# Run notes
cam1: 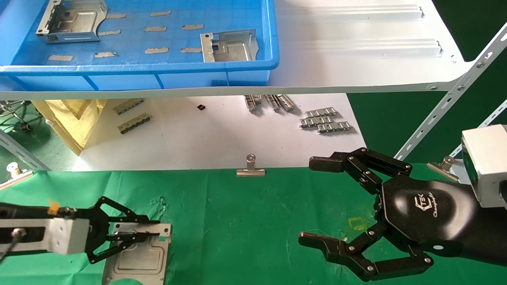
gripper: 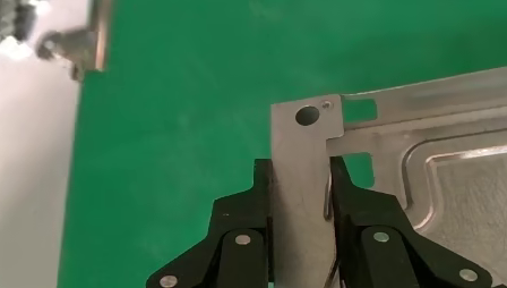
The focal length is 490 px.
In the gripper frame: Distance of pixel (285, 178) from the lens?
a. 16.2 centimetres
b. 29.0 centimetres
a
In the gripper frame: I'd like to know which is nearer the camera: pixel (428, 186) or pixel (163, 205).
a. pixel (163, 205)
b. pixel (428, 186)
b
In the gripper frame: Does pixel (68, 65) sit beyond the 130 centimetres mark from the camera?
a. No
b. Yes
a
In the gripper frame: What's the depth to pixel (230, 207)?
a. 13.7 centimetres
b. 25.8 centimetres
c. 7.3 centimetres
a
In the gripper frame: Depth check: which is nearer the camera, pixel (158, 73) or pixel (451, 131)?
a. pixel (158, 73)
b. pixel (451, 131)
b
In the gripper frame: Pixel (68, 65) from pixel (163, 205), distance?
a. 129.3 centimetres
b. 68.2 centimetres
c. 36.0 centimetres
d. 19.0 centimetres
c
